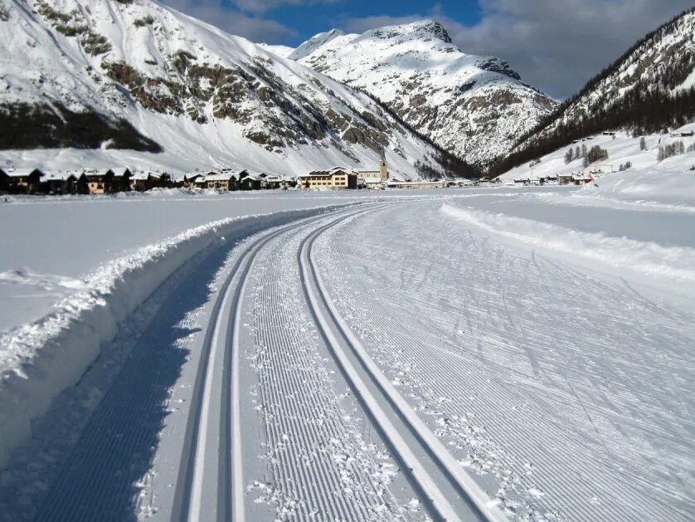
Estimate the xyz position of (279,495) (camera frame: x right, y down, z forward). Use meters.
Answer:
(-0.48, 1.65, 3.80)

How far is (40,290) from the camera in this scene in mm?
9439

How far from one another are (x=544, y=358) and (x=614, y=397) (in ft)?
4.03

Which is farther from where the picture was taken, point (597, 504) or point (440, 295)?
point (440, 295)

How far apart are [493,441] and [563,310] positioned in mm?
4834

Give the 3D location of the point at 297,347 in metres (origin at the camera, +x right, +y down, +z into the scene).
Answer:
(-0.67, 1.15, 7.13)

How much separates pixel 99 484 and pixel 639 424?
176 inches

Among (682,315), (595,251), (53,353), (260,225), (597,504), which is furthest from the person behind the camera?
(260,225)

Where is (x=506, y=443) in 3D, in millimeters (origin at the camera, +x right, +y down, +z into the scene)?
(1334, 1532, 4463)

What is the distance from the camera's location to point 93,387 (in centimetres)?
568

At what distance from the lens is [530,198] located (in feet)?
156

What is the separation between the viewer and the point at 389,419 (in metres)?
4.92

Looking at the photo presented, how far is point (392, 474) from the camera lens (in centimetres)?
401

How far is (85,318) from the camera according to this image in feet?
22.8

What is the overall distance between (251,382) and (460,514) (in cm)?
293

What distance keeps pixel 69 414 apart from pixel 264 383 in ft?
6.11

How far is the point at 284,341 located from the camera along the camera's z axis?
7390 mm

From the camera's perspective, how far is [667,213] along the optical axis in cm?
2360

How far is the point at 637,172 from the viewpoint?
171 feet

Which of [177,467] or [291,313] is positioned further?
[291,313]

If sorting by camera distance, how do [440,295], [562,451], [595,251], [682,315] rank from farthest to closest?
[595,251] → [440,295] → [682,315] → [562,451]

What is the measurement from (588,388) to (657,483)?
5.56ft

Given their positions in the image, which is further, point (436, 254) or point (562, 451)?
point (436, 254)
